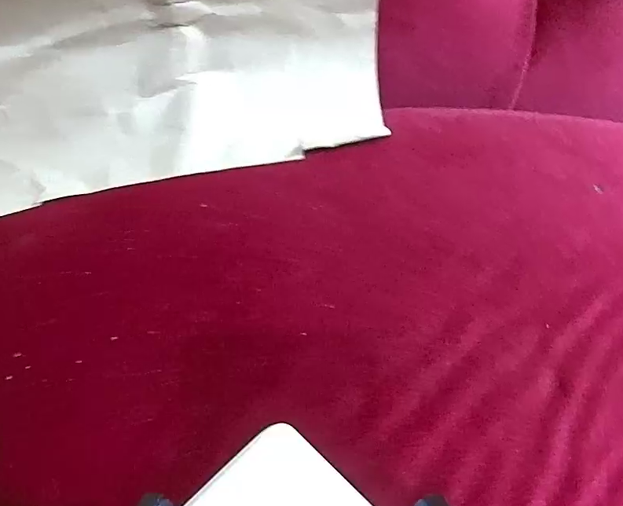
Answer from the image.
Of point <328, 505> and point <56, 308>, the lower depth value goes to point <328, 505>.
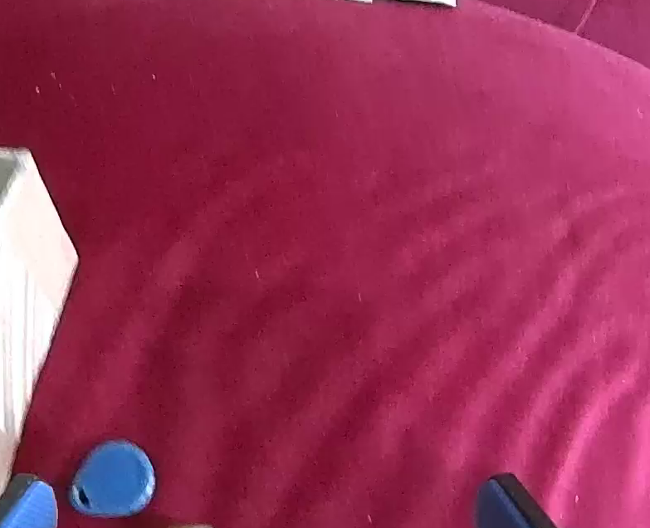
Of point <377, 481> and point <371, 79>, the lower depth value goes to point <377, 481>.
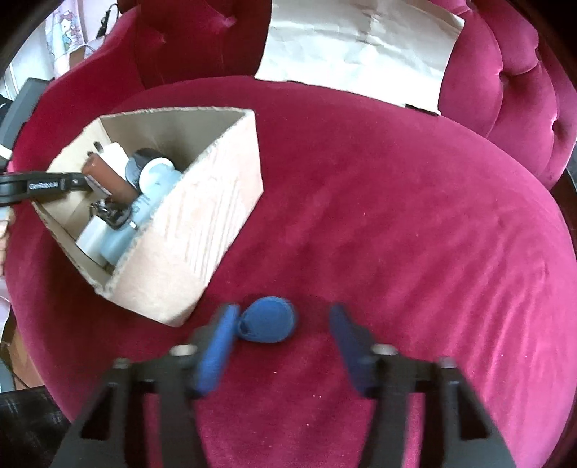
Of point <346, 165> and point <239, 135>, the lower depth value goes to point <239, 135>.
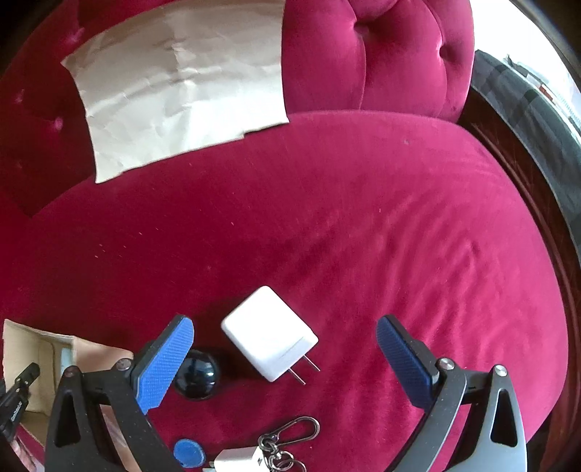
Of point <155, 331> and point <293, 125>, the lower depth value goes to point <155, 331>.
